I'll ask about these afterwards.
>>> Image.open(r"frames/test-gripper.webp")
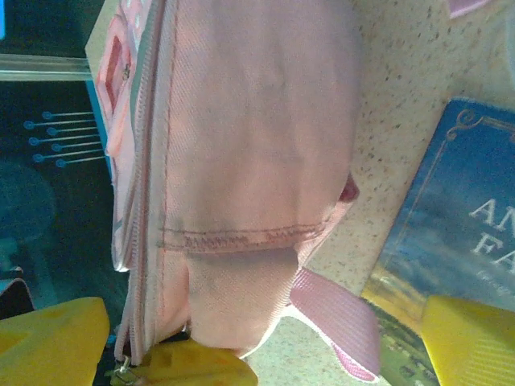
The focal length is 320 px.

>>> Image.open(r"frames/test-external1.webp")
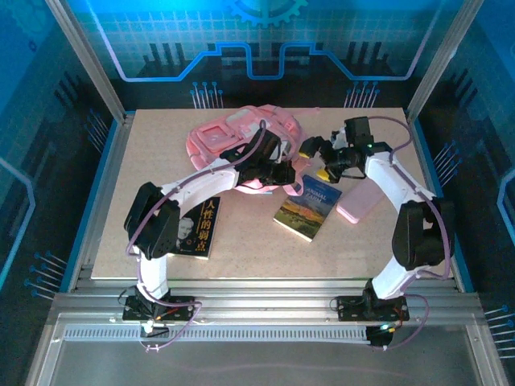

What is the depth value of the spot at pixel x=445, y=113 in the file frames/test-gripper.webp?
The camera is 175 millimetres from the spot at pixel x=445, y=113 in the file frames/test-gripper.webp.

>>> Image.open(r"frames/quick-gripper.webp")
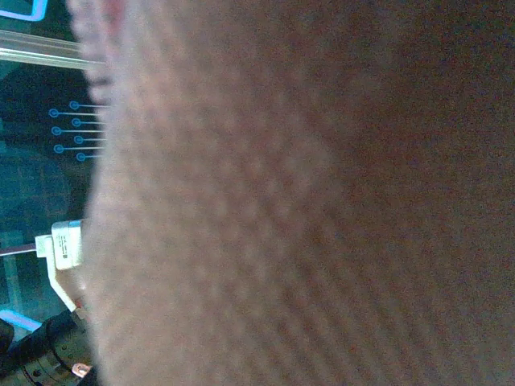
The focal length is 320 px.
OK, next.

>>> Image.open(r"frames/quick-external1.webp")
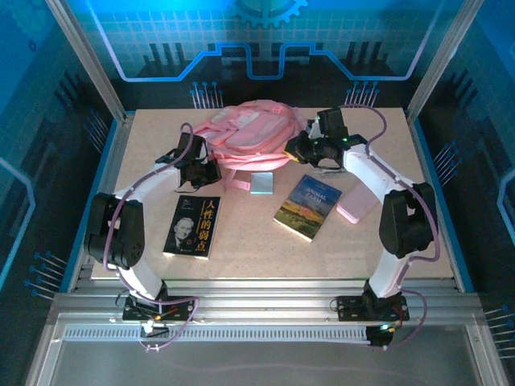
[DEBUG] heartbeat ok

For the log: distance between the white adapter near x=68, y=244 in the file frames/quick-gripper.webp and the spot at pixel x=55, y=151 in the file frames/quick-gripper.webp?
Roughly 468 millimetres.

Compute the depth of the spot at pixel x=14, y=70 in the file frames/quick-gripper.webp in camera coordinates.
Looks like 598 millimetres.

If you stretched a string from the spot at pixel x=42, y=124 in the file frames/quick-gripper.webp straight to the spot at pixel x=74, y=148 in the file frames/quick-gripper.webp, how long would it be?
My estimate is 71 millimetres.

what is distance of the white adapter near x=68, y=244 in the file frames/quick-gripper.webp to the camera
Somewhere near 269 millimetres.

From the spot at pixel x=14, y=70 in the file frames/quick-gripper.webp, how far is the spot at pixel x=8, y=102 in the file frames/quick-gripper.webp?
It's about 64 millimetres.

